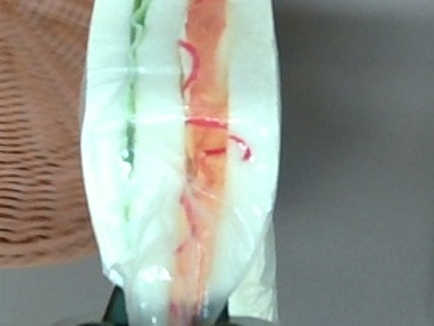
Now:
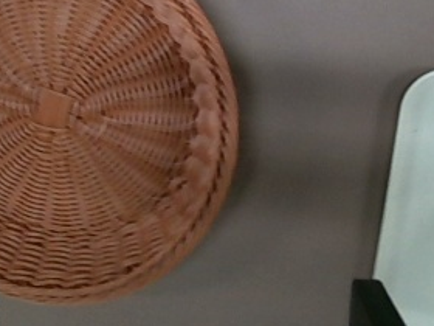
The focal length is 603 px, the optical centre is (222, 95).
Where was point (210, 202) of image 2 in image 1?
hidden
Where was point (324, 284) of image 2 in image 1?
[398, 224]
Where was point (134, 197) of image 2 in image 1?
hidden
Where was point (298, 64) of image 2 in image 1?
out of view
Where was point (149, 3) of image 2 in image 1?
out of view
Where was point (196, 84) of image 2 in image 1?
out of view
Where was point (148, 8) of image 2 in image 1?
out of view
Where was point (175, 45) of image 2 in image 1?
out of view
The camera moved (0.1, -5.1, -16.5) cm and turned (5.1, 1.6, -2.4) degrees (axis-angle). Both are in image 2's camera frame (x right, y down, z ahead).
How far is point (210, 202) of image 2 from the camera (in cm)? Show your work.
Same point in image 1: hidden, so can't triangulate
Depth by eye ≈ 43.1 cm
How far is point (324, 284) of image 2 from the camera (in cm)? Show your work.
Same point in image 1: (398, 224)
Lens distortion: small
With the camera's turn undone = (398, 224) rotated by (-5.1, -1.6, 2.4) degrees = (377, 287)
Parallax in x = 377 - 324 = 53 px
Pixels from centre = 377 - 222 = 155 px
Depth = (focal length × move right - pixels from centre × move ahead) / parallax = (603 × 0.1 - 155 × (-16.5)) / 53 = (60.3 - (-2557.5)) / 53 = 2617.8 / 53 = 49.4 cm
